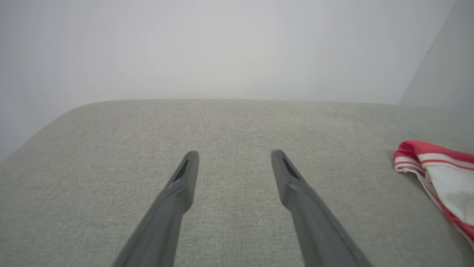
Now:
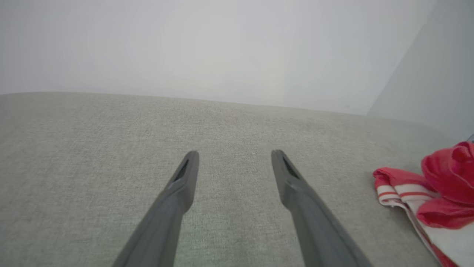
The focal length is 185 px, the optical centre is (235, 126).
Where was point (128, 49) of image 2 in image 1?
[178, 62]
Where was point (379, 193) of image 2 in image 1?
[396, 162]
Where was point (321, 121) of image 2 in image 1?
[347, 110]
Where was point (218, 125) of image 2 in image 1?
[259, 117]
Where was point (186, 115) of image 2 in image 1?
[233, 111]
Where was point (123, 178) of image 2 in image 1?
[202, 153]
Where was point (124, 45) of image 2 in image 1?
[175, 59]
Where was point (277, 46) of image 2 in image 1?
[304, 46]
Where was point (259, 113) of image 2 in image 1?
[290, 107]
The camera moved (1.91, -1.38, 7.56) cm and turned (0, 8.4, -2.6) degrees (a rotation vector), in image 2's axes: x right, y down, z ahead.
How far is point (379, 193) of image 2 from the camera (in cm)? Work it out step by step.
Match in image 1: (396, 162)
Lens distortion: small
Without the rotation = (396, 162) rotated by (0, -8.4, 2.6) degrees = (352, 164)
Disparity in y = 164 - 193 = -29 px
Pixels from centre = 164 - 126 = 38 px
Depth = (focal length * move down - pixels from centre * move ahead) / disparity = (185 * (-1.38) - 38 * 7.56) / (-29) = (-255.3 - 287.28) / (-29) = -542.58 / (-29) = 18.7 cm
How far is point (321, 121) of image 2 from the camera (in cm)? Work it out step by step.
Match in image 1: (347, 110)
Lens distortion: small
Without the rotation = (347, 110) rotated by (0, -8.4, 2.6) degrees = (313, 115)
Disparity in x = 313 - 321 = -8 px, too small to triangulate
Depth by eye: about 34.4 cm
